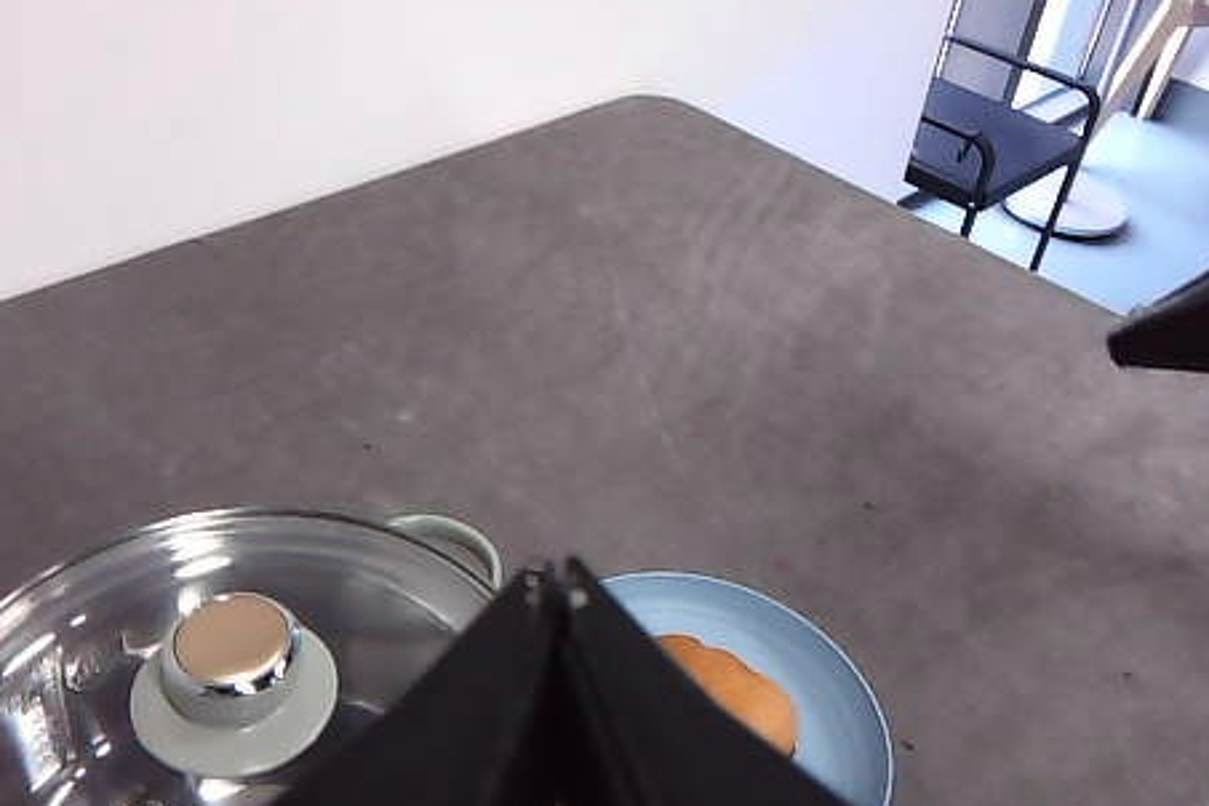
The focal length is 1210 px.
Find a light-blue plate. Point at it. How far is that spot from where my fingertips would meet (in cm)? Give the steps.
Where the fingertips would meet: at (552, 599), depth ≈ 13.3 cm
Light-blue plate: at (844, 753), depth ≈ 62.0 cm
Ahead = object depth - fingertip depth = 62.0 - 13.3 = 48.7 cm
Right of the fingertips ≈ 14.9 cm
Down from the fingertips ≈ 17.7 cm
Total distance = √(ahead² + right² + down²) = √(48.7² + 14.9² + 17.7²) = 53.9 cm
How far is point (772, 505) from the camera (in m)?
0.78
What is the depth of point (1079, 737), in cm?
65.4
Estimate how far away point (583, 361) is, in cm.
88.8
